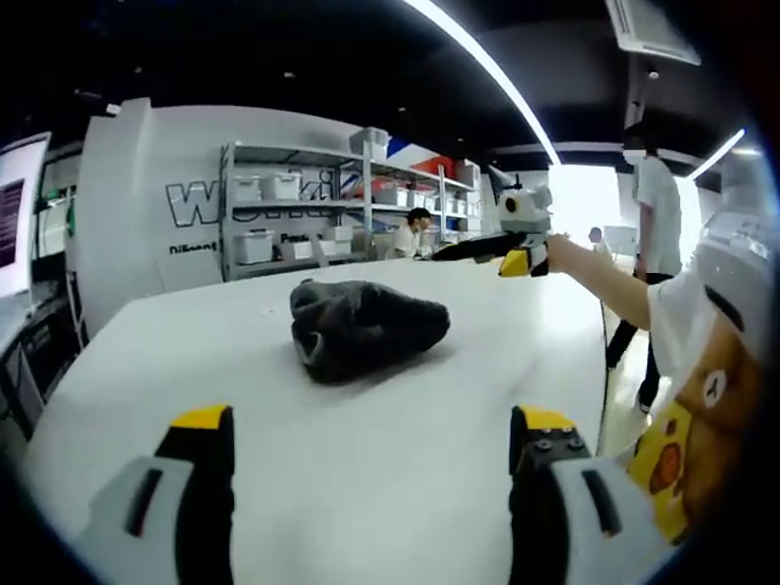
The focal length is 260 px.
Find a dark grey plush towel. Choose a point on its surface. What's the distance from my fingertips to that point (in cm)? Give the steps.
Where the fingertips would meet: at (381, 393), depth: about 12.4 cm
Dark grey plush towel: at (356, 328), depth: about 26.8 cm
Ahead = object depth - fingertip depth = 26.8 - 12.4 = 14.4 cm
Right of the fingertips: about -2.9 cm
Down from the fingertips: about -1.5 cm
Distance = sqrt(ahead^2 + right^2 + down^2) = sqrt(14.4^2 + (-2.9)^2 + (-1.5)^2) = 14.8 cm
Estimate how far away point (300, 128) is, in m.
2.65
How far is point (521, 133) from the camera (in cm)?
395.6
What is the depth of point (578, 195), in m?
4.32
